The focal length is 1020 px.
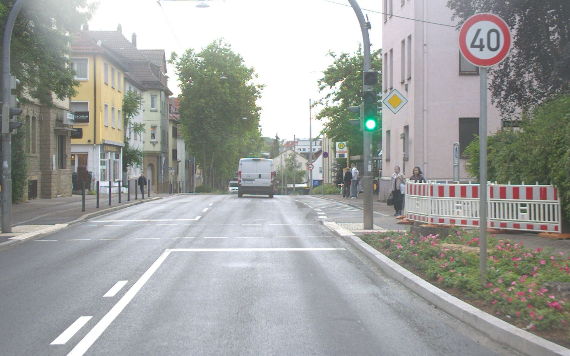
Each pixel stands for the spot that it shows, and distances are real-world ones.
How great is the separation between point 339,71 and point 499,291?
57407mm

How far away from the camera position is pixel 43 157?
4314 centimetres

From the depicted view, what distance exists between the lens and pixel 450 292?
10734mm

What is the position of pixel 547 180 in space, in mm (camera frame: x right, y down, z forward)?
(5321, 119, 20492)

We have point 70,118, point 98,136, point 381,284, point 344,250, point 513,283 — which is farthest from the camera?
point 98,136

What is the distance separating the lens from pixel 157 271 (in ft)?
45.1

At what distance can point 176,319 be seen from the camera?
31.8ft

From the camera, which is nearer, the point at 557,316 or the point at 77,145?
the point at 557,316

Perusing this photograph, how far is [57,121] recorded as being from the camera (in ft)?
162

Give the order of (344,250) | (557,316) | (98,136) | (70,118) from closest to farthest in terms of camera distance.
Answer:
(557,316) → (344,250) → (70,118) → (98,136)

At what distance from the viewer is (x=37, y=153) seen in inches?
1700

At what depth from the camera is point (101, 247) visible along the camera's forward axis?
1796cm

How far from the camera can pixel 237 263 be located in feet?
49.0

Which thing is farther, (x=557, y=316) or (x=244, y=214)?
(x=244, y=214)

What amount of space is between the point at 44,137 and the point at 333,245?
108 feet

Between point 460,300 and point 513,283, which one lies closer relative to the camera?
point 460,300

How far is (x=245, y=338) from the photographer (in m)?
8.57

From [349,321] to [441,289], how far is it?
1.82 metres

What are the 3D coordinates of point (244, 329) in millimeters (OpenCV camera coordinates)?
(-344, 1380, 9097)

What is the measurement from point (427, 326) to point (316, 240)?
10.3 meters

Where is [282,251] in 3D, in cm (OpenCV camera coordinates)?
(-1, 126, 1672)

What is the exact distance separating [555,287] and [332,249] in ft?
23.9

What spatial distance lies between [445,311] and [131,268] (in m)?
5.63
